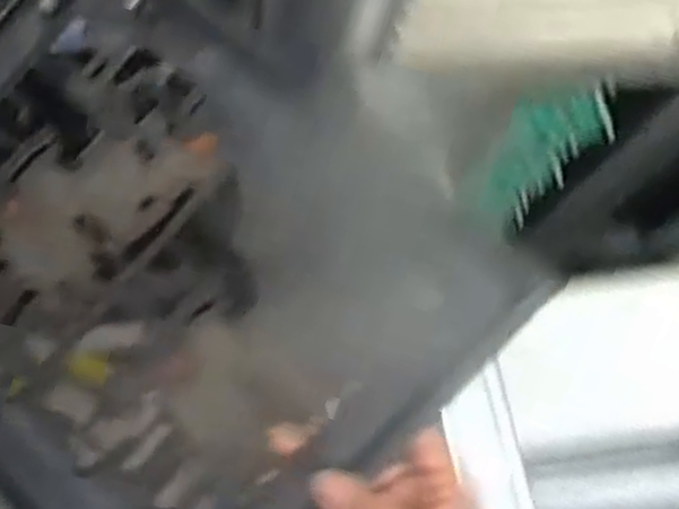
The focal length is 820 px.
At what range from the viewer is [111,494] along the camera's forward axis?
0.423m

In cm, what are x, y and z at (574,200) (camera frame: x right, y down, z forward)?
(30.8, -7.2, 122.0)

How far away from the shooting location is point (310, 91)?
43.7cm

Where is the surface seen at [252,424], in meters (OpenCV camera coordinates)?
(-0.047, 0.089, 0.423)

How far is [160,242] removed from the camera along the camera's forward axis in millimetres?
440

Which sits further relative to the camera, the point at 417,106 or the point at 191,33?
the point at 417,106

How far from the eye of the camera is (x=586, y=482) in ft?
2.006

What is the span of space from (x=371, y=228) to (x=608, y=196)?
856 millimetres

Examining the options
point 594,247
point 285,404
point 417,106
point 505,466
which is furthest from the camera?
point 594,247

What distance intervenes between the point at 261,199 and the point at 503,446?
0.221 meters

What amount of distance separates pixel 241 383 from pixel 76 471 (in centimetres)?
10.4

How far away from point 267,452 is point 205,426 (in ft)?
0.117

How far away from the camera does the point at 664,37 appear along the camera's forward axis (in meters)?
0.623

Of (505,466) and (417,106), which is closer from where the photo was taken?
(505,466)

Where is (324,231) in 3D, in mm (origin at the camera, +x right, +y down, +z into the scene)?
(-10, -11, 430)

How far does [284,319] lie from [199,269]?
0.053 m

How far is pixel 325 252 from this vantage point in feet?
1.412

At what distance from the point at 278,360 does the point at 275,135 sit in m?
0.119

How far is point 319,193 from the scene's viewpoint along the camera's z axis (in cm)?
43.1

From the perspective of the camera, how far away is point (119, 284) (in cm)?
43.8

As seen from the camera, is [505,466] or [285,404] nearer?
[285,404]

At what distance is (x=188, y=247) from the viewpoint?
0.439 m

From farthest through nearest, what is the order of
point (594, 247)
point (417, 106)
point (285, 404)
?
point (594, 247) > point (417, 106) > point (285, 404)
